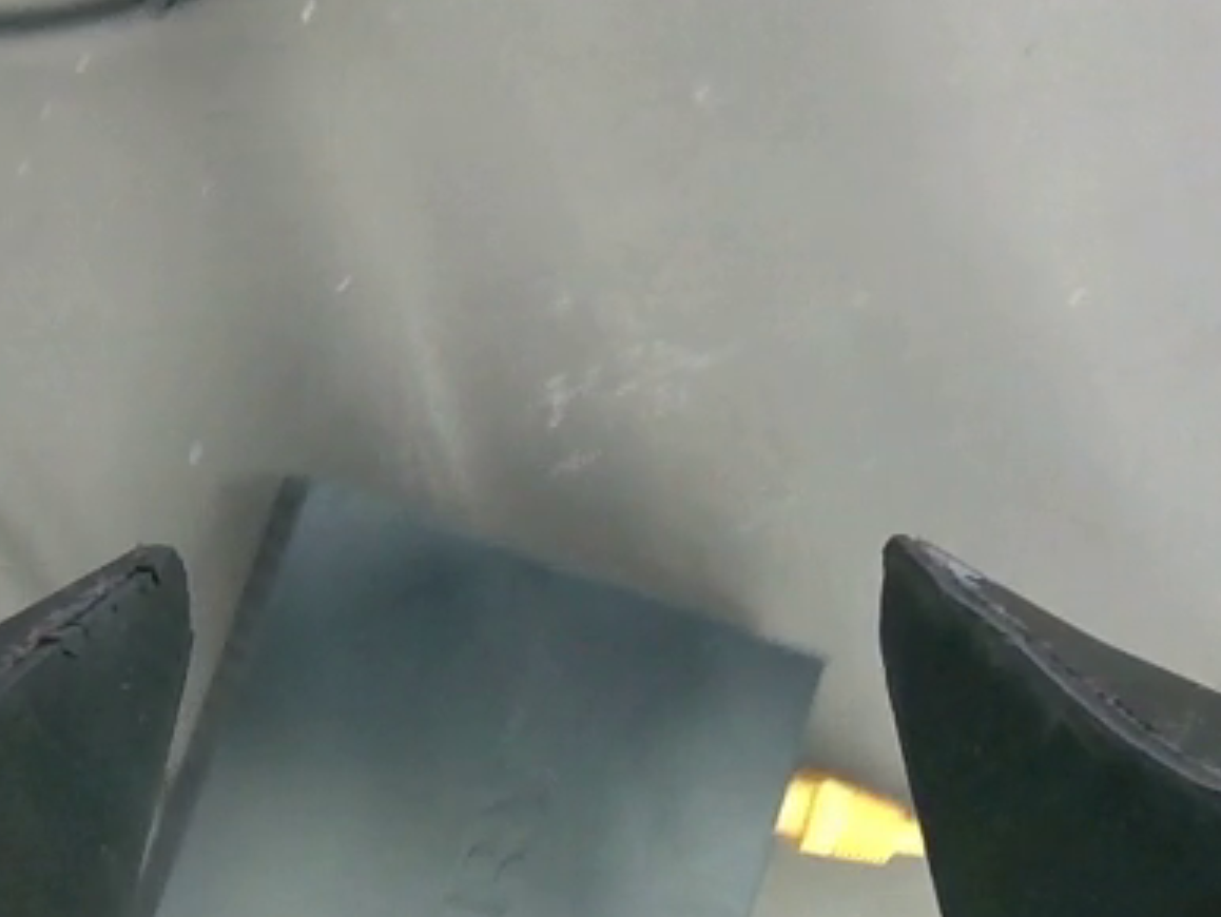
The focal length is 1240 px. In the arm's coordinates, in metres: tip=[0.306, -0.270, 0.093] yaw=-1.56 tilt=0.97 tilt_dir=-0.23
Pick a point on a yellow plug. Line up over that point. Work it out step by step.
Yellow plug: pixel (833, 823)
Spot straight below the gripper: (425, 555)
Error right in the picture ≈ 0.082 m
Error up in the picture ≈ -0.053 m
Picture right, in the arm's axes = (cos(yaw), sin(yaw)) = (cos(-1.56), sin(-1.56)) = (0.011, -1.000)
Picture up, in the arm's axes = (-sin(yaw), cos(yaw)) = (1.000, 0.011)
Move = error right * picture right + error up * picture up = 0.082 * (0.011, -1.000) + (-0.053) * (1.000, 0.011) = (-0.052, -0.083) m
New position = tip + move = (0.306, -0.270) + (-0.052, -0.083) = (0.254, -0.353) m
Length of the move = sqrt((-0.052)^2 + (-0.083)^2) = 0.098 m
Lined up to begin with (within 0.02 m)? 0.098 >= 0.02, so no
